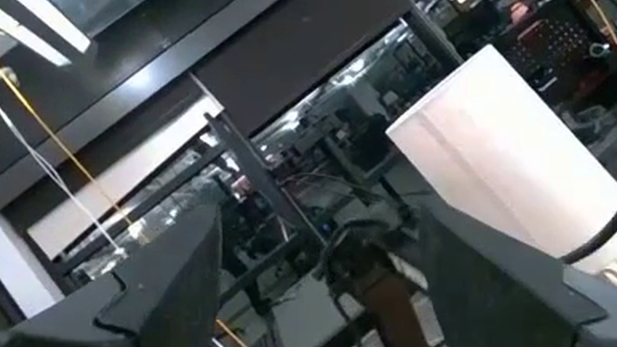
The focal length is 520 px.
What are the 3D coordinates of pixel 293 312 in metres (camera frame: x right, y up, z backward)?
(-0.043, -0.367, -1.399)

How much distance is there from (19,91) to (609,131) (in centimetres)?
408.9

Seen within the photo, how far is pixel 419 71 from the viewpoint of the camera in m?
3.80

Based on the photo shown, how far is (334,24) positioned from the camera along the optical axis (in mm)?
3823

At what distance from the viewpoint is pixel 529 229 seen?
56.6cm

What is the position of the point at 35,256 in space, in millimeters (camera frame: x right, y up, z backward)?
(-2020, -617, -3727)

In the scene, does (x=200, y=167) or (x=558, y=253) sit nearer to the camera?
(x=558, y=253)

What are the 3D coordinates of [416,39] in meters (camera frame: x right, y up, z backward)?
(0.788, 0.990, -3.786)

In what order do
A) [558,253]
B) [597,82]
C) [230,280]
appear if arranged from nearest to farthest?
[558,253]
[597,82]
[230,280]

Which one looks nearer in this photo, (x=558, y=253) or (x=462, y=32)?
(x=558, y=253)

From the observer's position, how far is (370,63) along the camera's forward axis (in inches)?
150.18

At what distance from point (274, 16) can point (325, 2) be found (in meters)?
0.40

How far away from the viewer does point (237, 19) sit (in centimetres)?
376.7

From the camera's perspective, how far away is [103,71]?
3759 millimetres

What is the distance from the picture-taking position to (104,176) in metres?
3.80

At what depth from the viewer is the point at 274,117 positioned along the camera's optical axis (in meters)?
3.88

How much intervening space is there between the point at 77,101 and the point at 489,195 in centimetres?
375.8

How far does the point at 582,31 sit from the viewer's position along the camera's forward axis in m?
2.32

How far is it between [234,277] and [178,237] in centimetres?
368.9

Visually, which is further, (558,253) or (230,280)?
(230,280)

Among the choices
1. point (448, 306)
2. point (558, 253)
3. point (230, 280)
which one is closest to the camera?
point (448, 306)

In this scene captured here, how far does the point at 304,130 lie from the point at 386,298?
0.96 m

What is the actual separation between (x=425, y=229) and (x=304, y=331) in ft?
3.77
